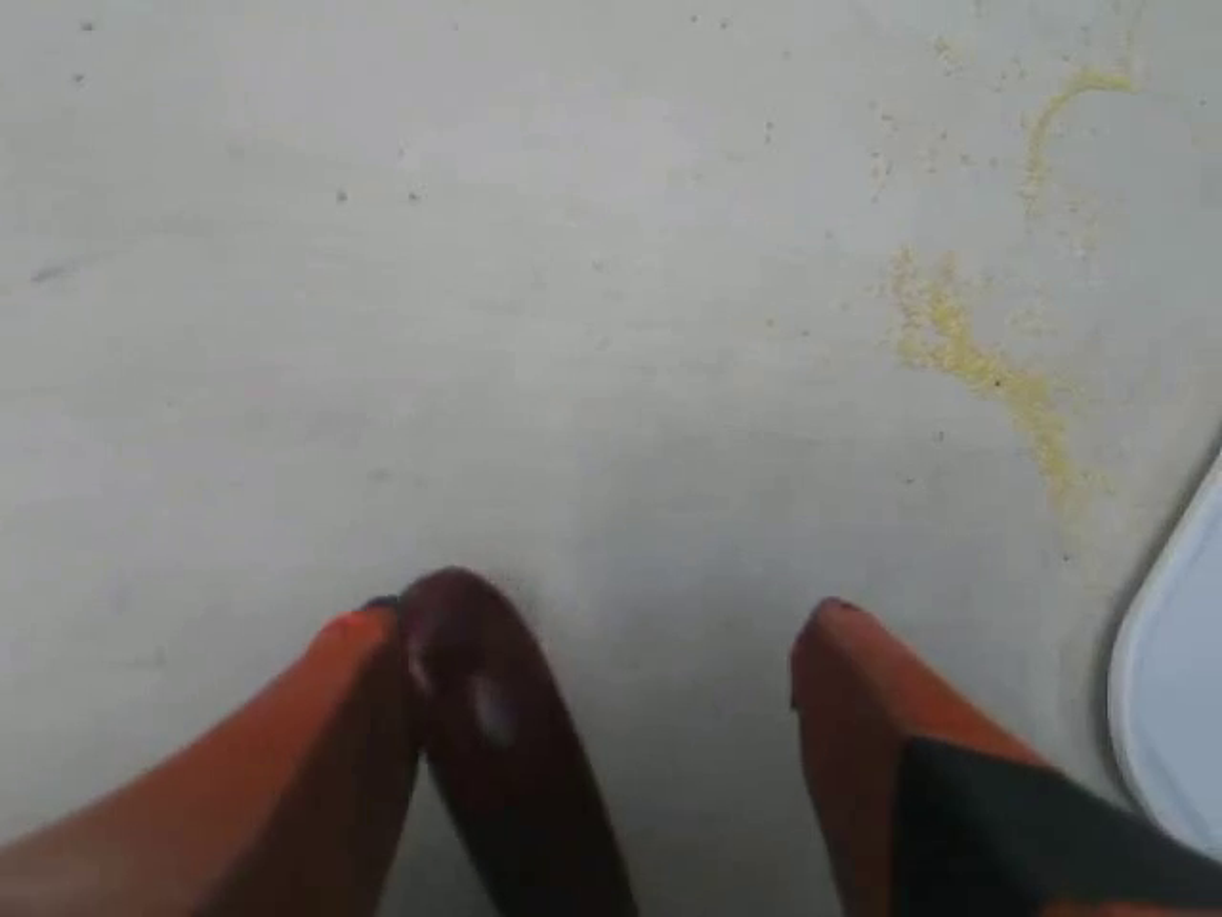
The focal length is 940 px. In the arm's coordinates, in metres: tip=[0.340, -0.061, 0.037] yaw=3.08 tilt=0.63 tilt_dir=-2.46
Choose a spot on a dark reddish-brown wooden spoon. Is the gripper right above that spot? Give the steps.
Dark reddish-brown wooden spoon: pixel (487, 726)
Spot straight below the gripper: (490, 616)
Gap right in the image: about -0.016 m
Gap up in the image: about -0.007 m
Image right, in the arm's axes = (cos(yaw), sin(yaw)) = (cos(3.08), sin(3.08)) = (-0.998, 0.062)
Image up, in the arm's axes = (-sin(yaw), cos(yaw)) = (-0.062, -0.998)
Move = gap right * image right + gap up * image up = -0.016 * (-0.998, 0.062) + (-0.007) * (-0.062, -0.998) = (0.016, 0.006) m
Target = tip + move = (0.340, -0.061) + (0.016, 0.006) = (0.356, -0.055) m
Distance to move = sqrt(0.016^2 + 0.006^2) = 0.017 m
Lined up (within 0.02 m)? 0.017 < 0.02, so yes
